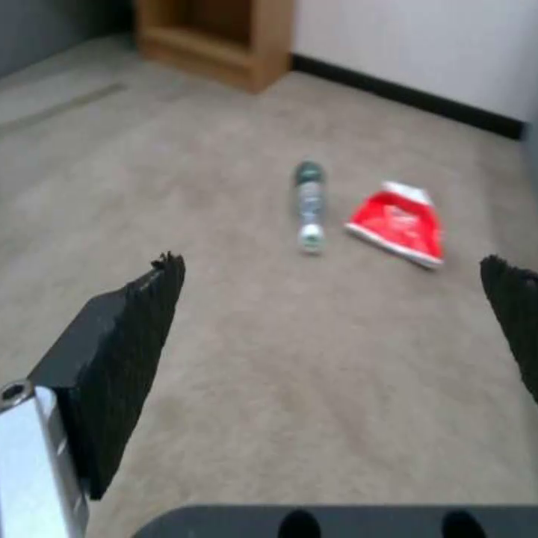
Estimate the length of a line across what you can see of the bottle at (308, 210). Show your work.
Real span ≈ 14.3 cm
Edge pixels: (308, 161), (308, 252)
Span in pixels = 252 - 161 = 91 px
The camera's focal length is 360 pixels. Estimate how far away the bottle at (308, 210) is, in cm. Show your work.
Depth = focal length × real span / span in pixels = 360 × 14.3 / 91 = 56.6 cm
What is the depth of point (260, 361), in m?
0.426
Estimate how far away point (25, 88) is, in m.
0.838
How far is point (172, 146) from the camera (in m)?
0.767
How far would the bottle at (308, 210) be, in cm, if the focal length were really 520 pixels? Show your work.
Depth = focal length × real span / span in pixels = 520 × 14.3 / 91 = 81.7 cm
